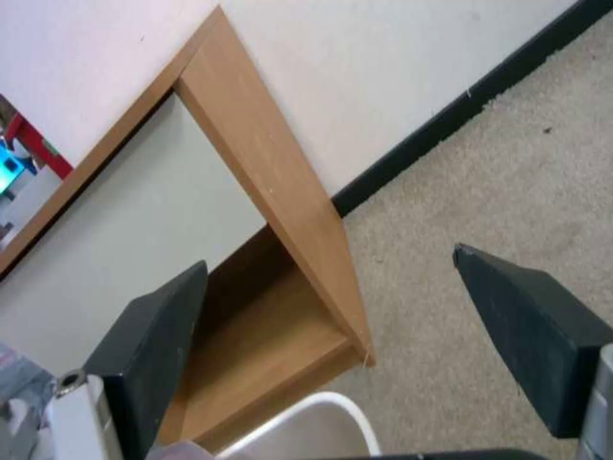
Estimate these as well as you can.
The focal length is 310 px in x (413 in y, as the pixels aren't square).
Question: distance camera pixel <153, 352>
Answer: 3.4 inches.

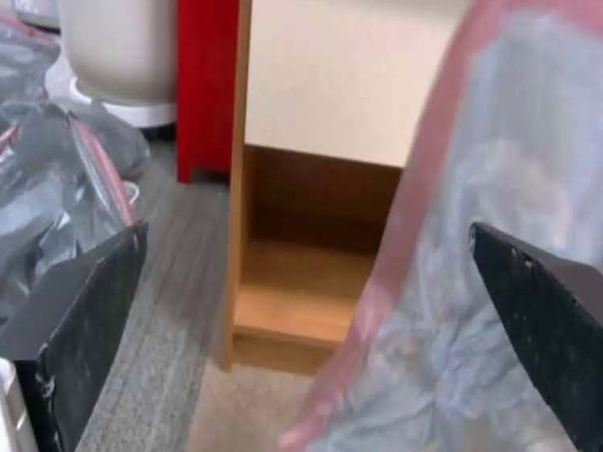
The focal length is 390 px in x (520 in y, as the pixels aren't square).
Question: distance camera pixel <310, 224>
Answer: 30.5 inches.

